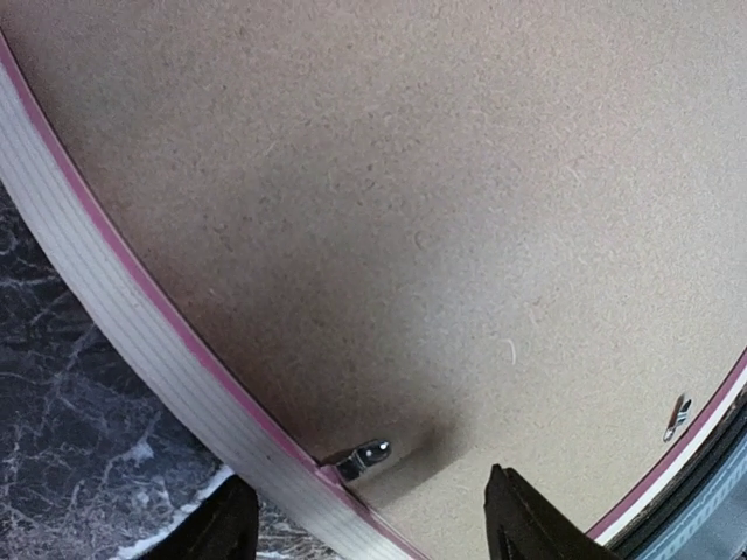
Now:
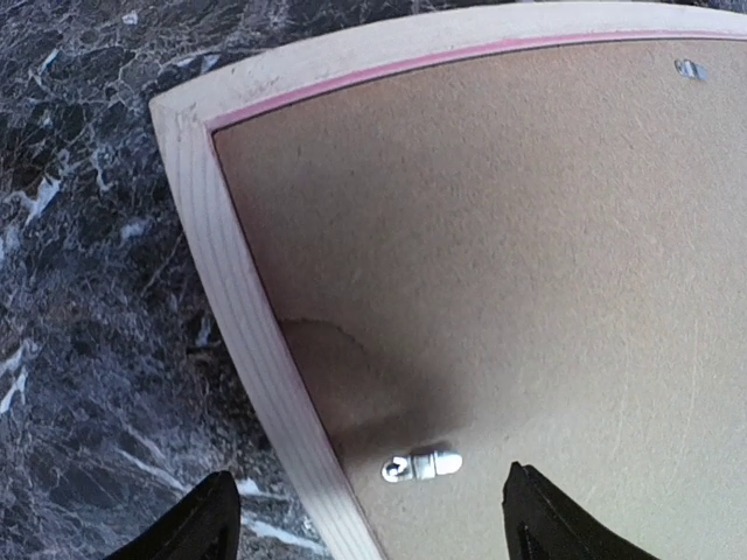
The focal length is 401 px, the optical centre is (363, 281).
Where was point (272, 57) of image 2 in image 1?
out of view
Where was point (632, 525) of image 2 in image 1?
[449, 35]
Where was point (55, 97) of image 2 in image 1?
out of view
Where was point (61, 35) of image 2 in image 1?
out of view
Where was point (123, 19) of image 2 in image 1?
out of view
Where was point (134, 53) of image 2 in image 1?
out of view
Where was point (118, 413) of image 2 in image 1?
out of view
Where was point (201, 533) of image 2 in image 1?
on the gripper
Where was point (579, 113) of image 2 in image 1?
out of view
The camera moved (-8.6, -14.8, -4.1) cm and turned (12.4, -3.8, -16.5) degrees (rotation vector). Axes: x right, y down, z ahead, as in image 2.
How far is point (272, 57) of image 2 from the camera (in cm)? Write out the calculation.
In image 1: out of view, so can't triangulate
Depth ≈ 11.1 cm
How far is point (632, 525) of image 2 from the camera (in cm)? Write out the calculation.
In image 1: (449, 35)
Lens distortion: too large to triangulate
Depth ≈ 13.5 cm
